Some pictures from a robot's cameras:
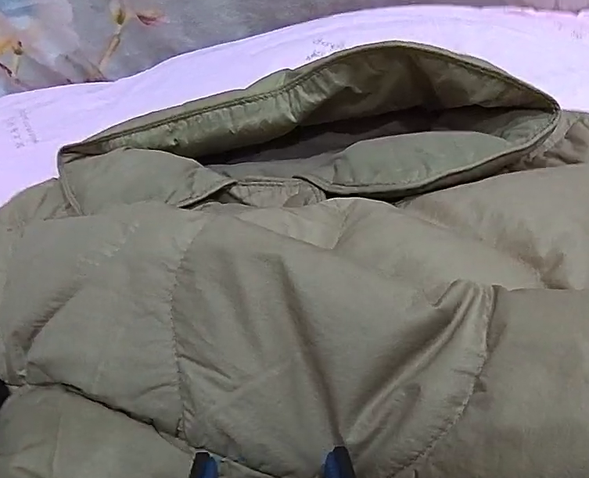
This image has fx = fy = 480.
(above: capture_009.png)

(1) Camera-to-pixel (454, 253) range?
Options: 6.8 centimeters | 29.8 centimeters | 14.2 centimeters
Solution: 14.2 centimeters
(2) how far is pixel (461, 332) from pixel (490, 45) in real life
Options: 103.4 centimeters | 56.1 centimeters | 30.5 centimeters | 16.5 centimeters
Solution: 30.5 centimeters
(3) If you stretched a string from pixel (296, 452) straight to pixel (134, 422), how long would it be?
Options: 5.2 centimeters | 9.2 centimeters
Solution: 5.2 centimeters
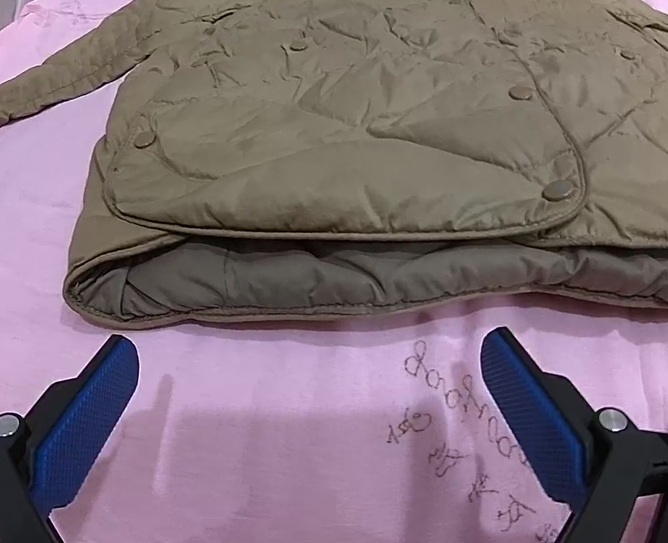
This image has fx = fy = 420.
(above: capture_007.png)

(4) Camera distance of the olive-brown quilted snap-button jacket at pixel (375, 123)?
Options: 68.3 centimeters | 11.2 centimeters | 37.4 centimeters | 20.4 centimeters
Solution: 20.4 centimeters
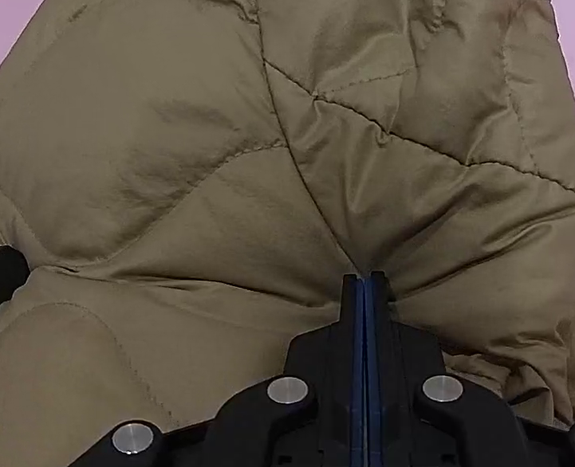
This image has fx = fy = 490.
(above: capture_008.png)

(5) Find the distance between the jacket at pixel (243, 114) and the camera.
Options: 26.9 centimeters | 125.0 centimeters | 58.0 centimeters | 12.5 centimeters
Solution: 12.5 centimeters
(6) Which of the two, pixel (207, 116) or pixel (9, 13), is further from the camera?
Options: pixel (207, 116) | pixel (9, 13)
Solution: pixel (9, 13)
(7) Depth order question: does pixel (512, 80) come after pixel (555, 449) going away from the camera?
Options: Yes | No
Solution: Yes
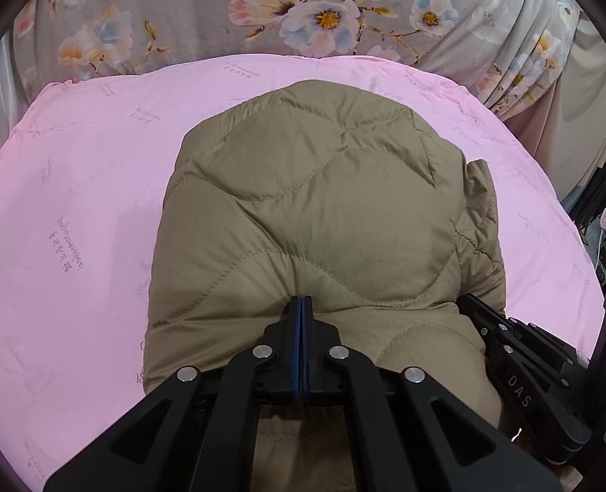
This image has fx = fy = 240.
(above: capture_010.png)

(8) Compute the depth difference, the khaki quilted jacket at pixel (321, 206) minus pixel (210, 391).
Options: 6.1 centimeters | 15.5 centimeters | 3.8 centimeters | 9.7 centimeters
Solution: 6.1 centimeters
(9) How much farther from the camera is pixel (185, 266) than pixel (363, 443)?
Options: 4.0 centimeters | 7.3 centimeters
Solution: 7.3 centimeters
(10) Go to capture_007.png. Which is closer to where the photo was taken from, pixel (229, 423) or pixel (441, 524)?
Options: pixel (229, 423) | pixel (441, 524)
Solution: pixel (441, 524)
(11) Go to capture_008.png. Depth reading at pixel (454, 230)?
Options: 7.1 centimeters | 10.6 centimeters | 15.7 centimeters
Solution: 10.6 centimeters
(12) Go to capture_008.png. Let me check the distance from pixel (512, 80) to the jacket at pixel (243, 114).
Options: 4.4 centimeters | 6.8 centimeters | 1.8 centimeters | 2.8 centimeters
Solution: 6.8 centimeters
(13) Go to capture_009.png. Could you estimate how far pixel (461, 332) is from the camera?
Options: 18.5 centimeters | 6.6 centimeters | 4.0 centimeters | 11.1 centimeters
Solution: 11.1 centimeters
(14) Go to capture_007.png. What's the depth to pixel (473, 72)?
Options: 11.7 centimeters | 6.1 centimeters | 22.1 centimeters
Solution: 22.1 centimeters
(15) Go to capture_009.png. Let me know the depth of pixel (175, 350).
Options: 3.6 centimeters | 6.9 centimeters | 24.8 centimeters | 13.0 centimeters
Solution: 13.0 centimeters
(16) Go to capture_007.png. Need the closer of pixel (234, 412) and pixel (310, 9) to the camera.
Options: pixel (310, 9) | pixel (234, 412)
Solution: pixel (234, 412)
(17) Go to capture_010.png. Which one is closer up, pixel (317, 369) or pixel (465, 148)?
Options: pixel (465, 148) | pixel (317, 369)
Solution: pixel (317, 369)
